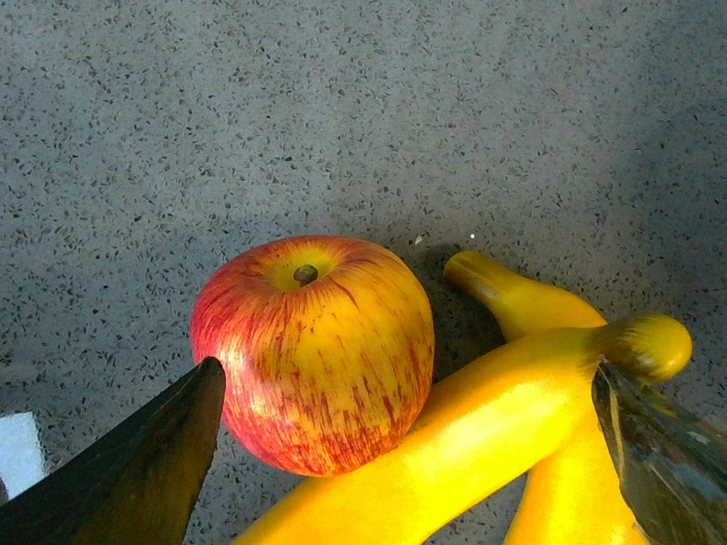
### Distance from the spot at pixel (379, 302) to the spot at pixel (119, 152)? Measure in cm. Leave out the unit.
14.8

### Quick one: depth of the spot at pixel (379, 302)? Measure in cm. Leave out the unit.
12.1

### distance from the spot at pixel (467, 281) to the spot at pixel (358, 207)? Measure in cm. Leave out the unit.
5.8

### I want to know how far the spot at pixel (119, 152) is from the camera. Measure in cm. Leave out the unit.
19.7

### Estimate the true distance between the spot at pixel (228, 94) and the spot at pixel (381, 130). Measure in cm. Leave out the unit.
7.2

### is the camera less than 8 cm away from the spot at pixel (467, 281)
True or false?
False.

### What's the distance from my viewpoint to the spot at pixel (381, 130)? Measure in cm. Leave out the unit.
21.0

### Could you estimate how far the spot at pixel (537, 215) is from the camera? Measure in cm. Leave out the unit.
20.7

